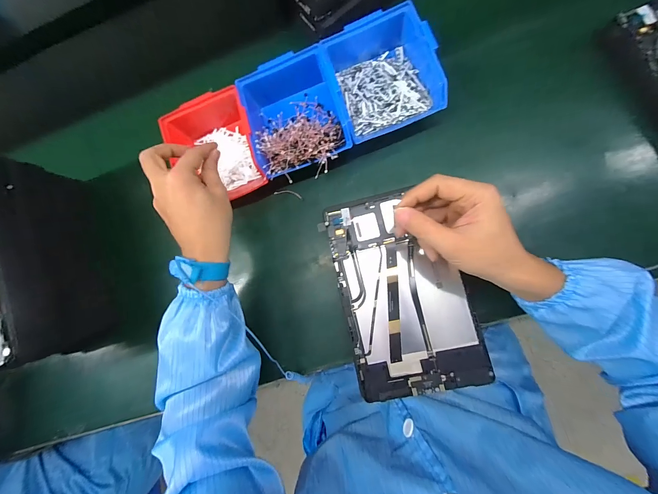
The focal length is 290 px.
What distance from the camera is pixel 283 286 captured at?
0.41m

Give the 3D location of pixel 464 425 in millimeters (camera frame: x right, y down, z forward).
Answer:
(153, 201, 325)

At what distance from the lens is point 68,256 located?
41.5 cm

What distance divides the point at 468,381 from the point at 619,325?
0.498ft

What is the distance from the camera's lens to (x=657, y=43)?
0.33 m

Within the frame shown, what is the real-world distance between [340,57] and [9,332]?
0.50 m

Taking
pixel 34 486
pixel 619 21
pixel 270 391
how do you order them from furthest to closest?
pixel 270 391, pixel 34 486, pixel 619 21

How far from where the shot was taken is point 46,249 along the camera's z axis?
37.9cm

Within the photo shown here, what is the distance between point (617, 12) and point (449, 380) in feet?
1.56

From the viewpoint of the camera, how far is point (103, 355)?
1.473 feet

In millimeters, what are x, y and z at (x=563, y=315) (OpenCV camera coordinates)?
(223, 65, 274)

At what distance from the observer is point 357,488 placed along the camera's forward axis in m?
0.29

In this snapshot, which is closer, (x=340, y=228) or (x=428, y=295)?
(x=340, y=228)

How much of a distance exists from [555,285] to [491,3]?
1.220 feet

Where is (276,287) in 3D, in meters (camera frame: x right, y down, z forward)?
(-0.075, 0.058, 0.413)

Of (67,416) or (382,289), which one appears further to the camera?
(67,416)

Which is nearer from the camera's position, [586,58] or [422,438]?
[422,438]

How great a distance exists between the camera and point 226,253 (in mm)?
324

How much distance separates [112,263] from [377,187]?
0.46 meters

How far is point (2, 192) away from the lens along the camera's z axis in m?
0.34

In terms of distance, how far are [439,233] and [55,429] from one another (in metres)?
0.64

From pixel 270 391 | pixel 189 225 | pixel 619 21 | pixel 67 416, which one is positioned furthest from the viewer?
pixel 270 391

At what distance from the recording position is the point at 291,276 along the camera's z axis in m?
0.41
